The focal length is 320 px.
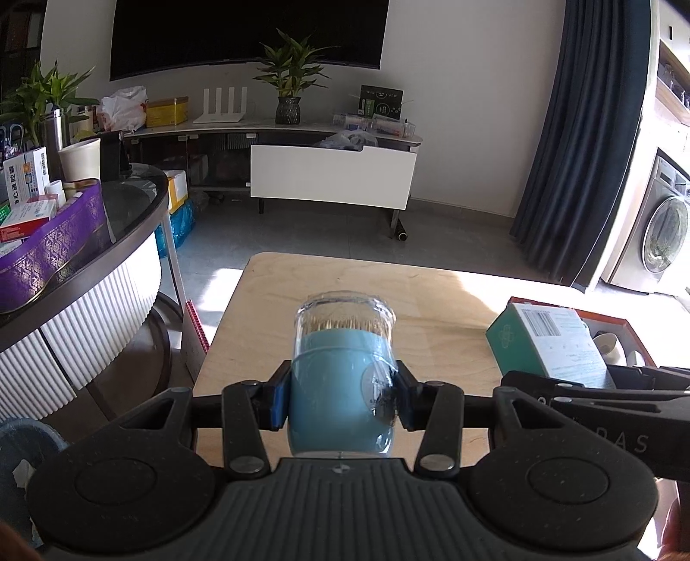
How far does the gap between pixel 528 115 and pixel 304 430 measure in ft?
5.716

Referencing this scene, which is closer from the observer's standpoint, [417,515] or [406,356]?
[417,515]

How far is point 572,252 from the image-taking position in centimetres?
110.1

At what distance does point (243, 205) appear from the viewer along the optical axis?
4.786 ft

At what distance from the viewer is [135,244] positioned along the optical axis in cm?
37.1

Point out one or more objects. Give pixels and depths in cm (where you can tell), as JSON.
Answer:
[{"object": "blue toothpick holder", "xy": [341, 380], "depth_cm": 11.2}, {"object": "wooden table", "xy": [431, 302], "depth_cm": 39.4}, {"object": "clear plastic cap", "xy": [345, 315]}]

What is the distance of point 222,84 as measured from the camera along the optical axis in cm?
116.8

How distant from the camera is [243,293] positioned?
14.47 inches

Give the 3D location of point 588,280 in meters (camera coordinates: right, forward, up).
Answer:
(1.063, 1.110, 0.069)

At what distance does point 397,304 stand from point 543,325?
23.4 centimetres

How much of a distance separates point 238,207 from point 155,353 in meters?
0.937

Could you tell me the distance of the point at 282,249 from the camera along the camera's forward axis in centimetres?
119.4

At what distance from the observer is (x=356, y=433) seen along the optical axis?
0.342 ft

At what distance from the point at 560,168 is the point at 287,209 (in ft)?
4.206

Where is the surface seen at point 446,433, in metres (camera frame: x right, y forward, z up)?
(0.026, 0.073, -0.034)

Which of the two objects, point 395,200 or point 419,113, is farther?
point 419,113

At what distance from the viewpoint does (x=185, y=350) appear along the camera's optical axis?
0.647m

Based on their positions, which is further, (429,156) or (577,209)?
(429,156)
